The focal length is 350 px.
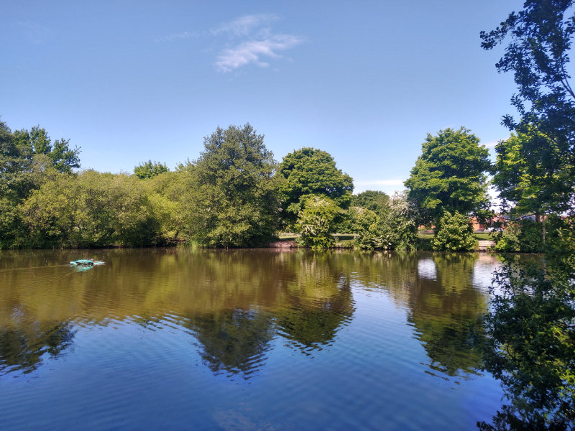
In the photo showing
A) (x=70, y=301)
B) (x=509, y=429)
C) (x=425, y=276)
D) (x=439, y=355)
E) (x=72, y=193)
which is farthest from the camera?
(x=72, y=193)

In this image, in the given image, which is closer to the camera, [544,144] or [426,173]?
[544,144]

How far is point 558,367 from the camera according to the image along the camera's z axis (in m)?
6.51

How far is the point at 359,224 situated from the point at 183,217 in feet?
80.4

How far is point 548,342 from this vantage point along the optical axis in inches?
267

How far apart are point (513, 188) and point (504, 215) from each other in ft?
2.40

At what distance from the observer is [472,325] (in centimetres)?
810

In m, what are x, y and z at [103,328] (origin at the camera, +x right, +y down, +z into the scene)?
(-6.80, 4.19, 12.82)

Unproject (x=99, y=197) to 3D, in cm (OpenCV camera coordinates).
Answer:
(-2352, -229, 4334)

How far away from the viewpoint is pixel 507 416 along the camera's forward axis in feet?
24.2

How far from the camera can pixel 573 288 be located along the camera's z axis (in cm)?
665

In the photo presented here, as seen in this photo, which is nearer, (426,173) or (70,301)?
(70,301)

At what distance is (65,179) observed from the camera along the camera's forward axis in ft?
147

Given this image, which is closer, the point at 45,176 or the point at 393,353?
the point at 393,353

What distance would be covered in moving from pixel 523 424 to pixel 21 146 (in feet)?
185

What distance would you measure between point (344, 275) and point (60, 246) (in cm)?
3864

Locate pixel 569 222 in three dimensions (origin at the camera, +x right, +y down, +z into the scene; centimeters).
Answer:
(593, 14, 729)

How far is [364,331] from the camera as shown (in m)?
12.8

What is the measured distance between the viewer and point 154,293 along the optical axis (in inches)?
736

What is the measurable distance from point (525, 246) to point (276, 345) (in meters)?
7.64

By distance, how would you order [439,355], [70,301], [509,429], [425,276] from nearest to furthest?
[509,429] → [439,355] → [70,301] → [425,276]

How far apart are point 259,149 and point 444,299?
36176 millimetres

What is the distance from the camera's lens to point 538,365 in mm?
6863
